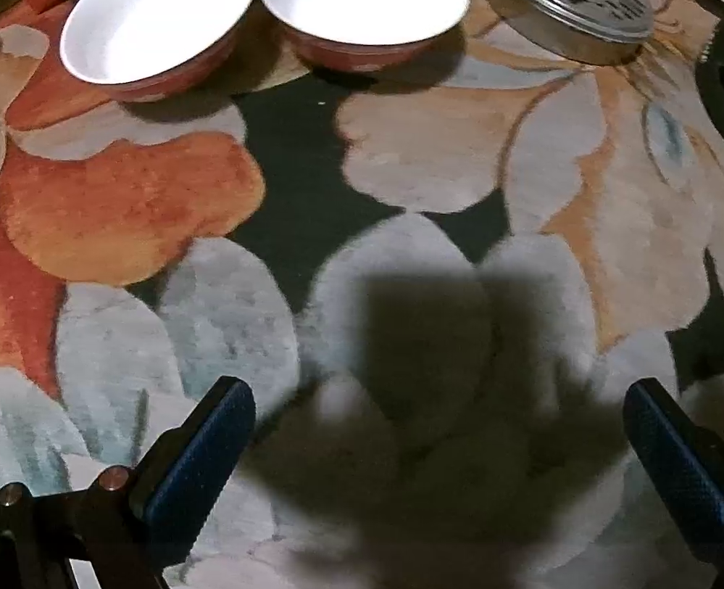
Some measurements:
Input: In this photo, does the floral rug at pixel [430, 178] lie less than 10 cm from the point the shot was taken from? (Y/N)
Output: N
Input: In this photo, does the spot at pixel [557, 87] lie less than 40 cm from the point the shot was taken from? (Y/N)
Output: Y
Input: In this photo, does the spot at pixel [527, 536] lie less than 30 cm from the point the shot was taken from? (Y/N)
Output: Y
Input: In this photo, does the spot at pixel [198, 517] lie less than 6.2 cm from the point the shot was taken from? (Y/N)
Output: N
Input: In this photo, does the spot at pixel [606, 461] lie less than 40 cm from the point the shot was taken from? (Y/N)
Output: Y
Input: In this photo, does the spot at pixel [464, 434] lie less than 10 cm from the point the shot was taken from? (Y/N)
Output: N
